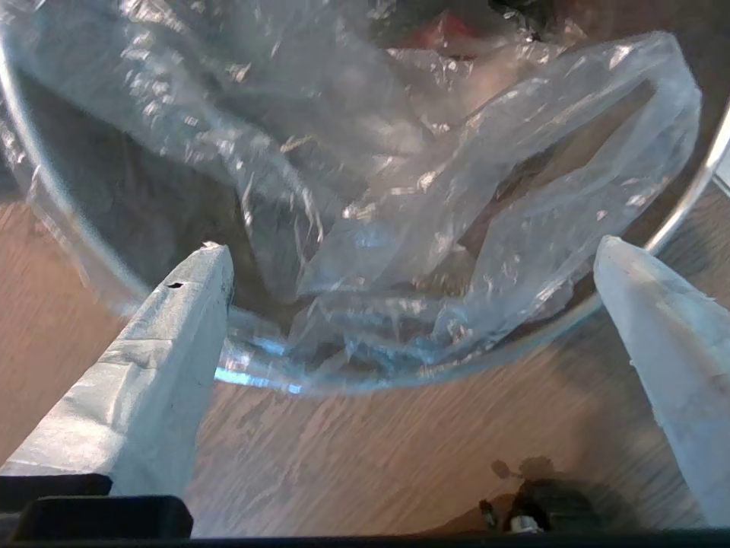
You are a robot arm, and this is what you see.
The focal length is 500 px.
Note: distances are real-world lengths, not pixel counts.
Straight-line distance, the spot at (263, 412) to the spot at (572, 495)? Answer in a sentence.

As the crow flies, the spot at (263, 412) to the spot at (572, 495) is 33.6 cm.

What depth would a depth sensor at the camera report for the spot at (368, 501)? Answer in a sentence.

The estimated depth of the spot at (368, 501) from the camera is 55.8 cm.

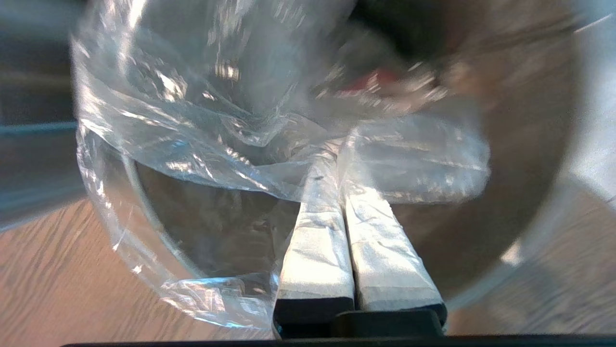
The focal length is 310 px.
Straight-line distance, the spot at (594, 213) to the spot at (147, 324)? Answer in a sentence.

As the crow flies, the spot at (594, 213) to the spot at (147, 324) is 73.3 cm.

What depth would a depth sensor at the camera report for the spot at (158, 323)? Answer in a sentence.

The estimated depth of the spot at (158, 323) from the camera is 53.2 cm.

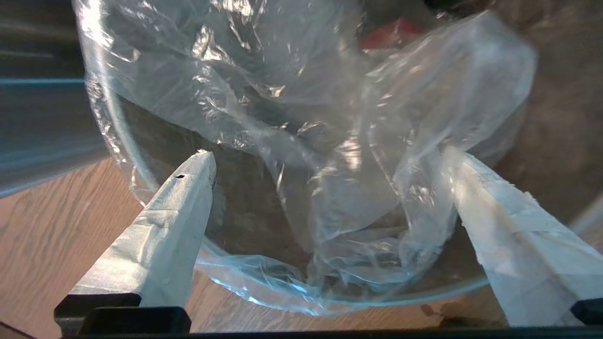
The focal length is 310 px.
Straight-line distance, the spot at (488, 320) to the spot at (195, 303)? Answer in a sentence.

As the crow flies, the spot at (488, 320) to the spot at (195, 303) is 50.9 cm.

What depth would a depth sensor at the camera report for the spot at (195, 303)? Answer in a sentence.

The estimated depth of the spot at (195, 303) from the camera is 54.0 cm.

